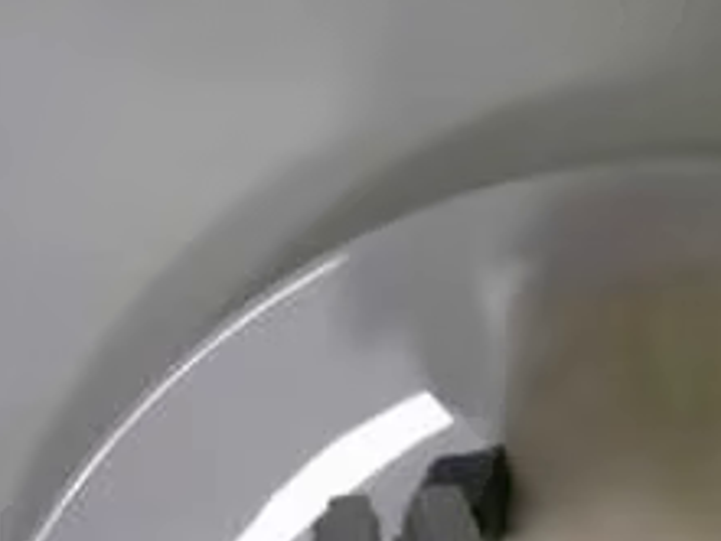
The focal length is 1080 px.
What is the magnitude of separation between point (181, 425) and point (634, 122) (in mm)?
114

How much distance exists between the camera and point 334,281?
0.228 metres

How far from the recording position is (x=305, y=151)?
0.815 feet

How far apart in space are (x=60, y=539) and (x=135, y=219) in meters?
0.068

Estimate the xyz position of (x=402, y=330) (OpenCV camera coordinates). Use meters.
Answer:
(0.010, 0.012, 0.228)

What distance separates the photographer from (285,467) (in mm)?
237

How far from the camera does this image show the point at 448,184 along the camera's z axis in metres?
0.241

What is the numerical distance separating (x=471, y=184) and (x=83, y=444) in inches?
4.08

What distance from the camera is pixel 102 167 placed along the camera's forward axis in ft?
0.849

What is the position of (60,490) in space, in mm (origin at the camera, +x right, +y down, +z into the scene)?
(-64, 48, 263)

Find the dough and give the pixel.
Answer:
(663,395)

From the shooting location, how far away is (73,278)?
26.1 centimetres

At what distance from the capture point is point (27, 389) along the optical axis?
0.264 metres

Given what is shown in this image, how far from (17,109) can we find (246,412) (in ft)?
0.287

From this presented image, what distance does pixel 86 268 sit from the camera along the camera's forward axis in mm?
260
